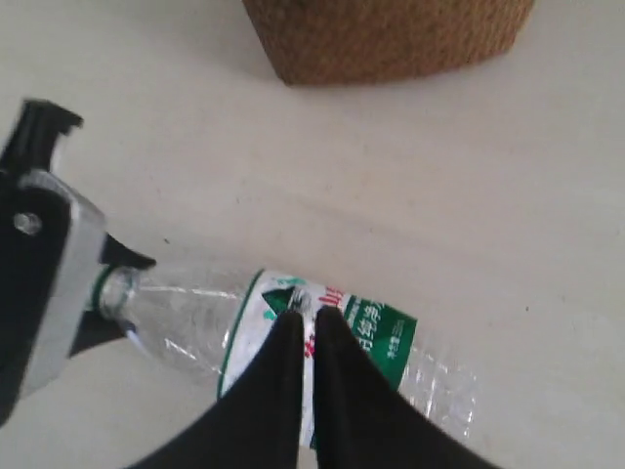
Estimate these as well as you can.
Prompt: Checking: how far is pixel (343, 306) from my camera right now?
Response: approximately 25.9 cm

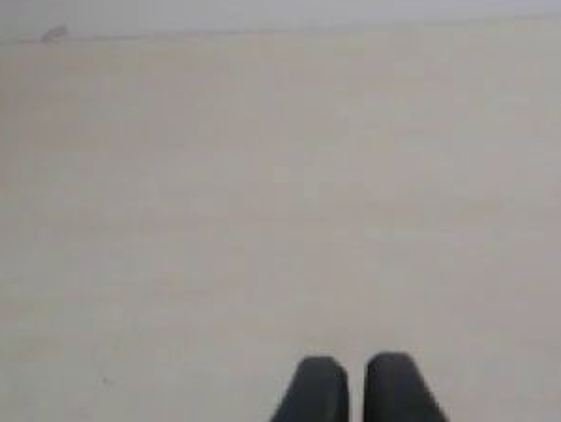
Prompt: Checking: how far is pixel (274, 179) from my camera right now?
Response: approximately 51.8 cm

